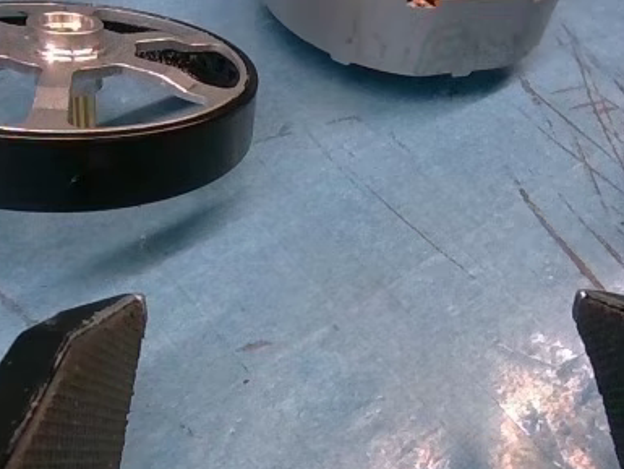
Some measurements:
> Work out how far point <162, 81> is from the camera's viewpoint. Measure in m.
0.136 meters
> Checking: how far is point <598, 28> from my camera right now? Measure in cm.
23.0 centimeters
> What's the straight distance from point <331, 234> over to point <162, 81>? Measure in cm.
5.2 centimeters
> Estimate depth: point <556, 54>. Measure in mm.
216 millimeters
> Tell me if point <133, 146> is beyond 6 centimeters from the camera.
yes
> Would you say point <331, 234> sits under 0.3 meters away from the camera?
yes
